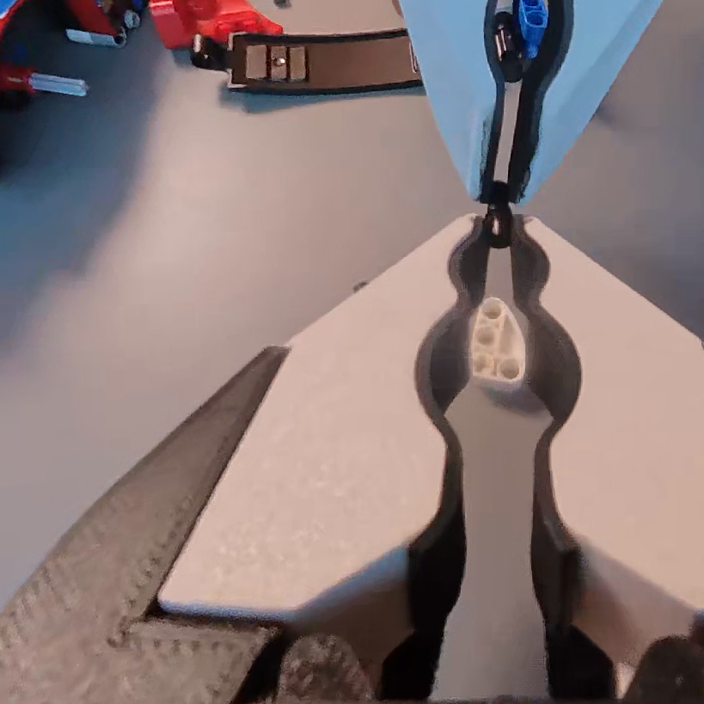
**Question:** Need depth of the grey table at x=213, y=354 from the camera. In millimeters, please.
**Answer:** I'd estimate 202 millimeters.

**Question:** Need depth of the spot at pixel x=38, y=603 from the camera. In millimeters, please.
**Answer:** I'd estimate 74 millimeters.

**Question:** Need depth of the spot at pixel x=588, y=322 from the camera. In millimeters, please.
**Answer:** I'd estimate 96 millimeters.

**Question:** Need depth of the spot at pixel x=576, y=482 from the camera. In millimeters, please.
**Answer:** I'd estimate 75 millimeters.

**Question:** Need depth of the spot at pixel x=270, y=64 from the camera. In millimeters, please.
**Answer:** I'd estimate 230 millimeters.

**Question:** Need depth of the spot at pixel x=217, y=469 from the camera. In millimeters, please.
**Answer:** I'd estimate 84 millimeters.

